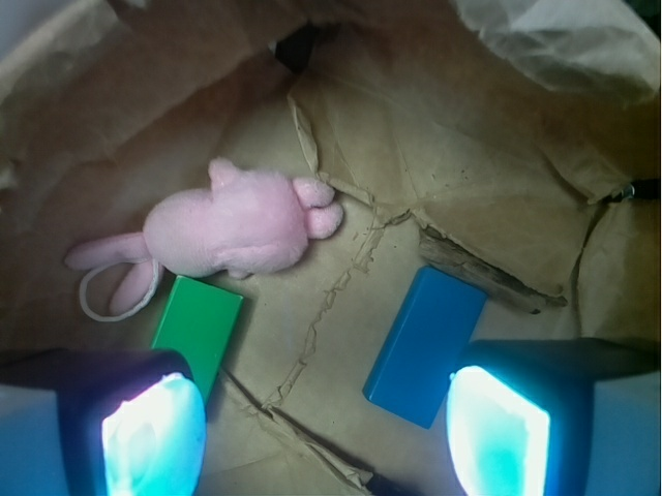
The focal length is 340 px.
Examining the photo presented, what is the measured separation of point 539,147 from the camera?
0.148 metres

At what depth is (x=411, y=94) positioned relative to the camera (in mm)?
154

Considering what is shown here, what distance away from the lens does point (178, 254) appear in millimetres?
135

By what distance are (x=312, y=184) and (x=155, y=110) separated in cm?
6.4

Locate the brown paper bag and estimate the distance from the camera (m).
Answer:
(464, 155), 0.157 m

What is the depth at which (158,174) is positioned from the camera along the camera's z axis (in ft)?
0.456

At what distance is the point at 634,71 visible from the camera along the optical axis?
63mm

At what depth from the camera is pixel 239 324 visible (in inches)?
6.20

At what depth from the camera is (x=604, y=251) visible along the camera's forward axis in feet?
0.444

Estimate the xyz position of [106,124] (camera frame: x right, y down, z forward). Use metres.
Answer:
(-0.067, -0.042, 0.106)

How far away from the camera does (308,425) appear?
15.1 centimetres

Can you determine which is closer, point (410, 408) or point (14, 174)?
point (14, 174)

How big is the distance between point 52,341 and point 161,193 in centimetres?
7.5

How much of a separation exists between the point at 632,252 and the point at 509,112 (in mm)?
78

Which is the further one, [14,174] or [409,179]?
[409,179]

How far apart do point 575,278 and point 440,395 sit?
79 mm

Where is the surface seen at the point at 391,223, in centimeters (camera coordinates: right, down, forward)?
(3.5, -1.3, 15.6)
